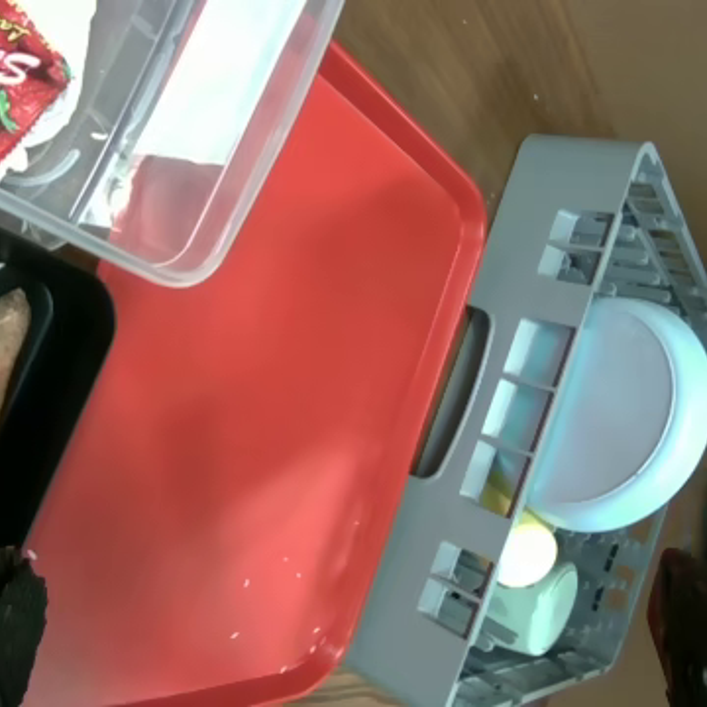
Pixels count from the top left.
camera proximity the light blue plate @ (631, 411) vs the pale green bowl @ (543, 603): light blue plate
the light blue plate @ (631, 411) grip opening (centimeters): 10.2
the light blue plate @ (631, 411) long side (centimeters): 16.2
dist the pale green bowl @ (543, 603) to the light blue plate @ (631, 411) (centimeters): 23.4
